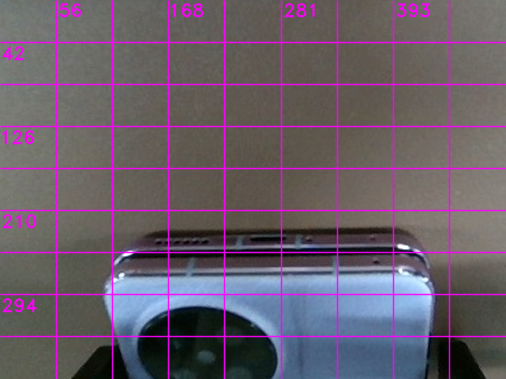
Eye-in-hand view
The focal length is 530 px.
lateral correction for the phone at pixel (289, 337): Right: 0.4 centimetres.
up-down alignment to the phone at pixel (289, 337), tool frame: Up: 2.3 centimetres.
